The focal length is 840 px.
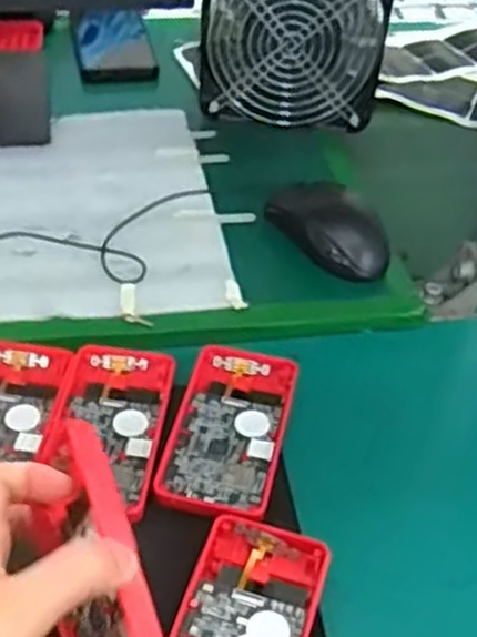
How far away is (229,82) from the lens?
2.431 feet

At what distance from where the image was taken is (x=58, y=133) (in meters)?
0.729

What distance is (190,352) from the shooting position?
1.745ft

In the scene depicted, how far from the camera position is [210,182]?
693mm

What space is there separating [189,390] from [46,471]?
157 millimetres

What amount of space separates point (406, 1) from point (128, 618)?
956 mm

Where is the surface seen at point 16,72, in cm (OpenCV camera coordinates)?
(-21.0, -22.8, 80.7)

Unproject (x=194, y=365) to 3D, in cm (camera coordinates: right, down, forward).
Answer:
(-2.8, 3.0, 52.0)

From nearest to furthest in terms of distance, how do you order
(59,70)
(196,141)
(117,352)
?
(117,352) → (196,141) → (59,70)

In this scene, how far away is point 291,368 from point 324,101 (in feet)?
1.017

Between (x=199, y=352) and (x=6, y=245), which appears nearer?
(x=199, y=352)

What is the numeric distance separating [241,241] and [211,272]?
56 mm

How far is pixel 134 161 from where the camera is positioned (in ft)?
2.325

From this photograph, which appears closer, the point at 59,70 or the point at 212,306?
the point at 212,306

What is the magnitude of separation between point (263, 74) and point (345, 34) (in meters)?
0.072

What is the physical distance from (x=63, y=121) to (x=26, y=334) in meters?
0.275

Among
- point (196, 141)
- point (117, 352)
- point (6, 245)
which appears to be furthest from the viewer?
point (196, 141)

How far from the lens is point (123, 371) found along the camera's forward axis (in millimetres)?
515

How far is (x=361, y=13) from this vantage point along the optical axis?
2.364 ft

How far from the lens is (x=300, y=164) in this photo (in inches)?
28.89

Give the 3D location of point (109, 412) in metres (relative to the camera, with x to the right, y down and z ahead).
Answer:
(-0.077, 0.056, 0.487)

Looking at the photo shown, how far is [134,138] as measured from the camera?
0.731 meters

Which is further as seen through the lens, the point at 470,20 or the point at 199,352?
the point at 470,20
